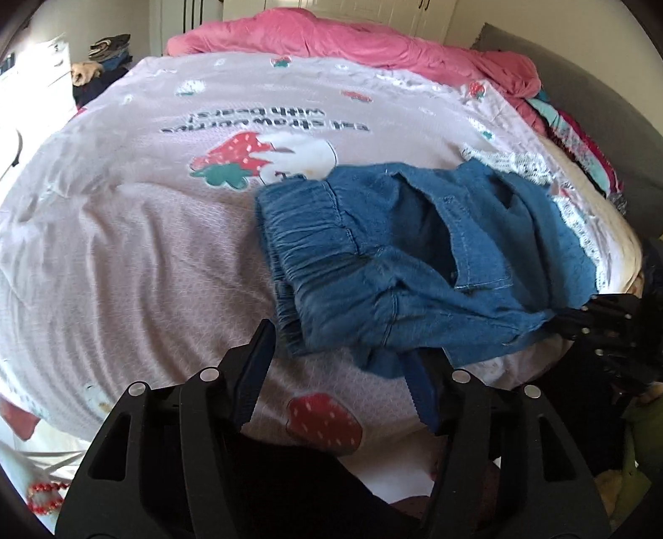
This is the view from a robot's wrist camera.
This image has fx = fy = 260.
| the point at (302,399) depth from viewpoint | 13 centimeters |
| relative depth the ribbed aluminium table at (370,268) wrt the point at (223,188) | not in frame |
| Euclidean distance the point at (194,364) to the rumpled pink duvet at (354,41) | 93 centimeters |
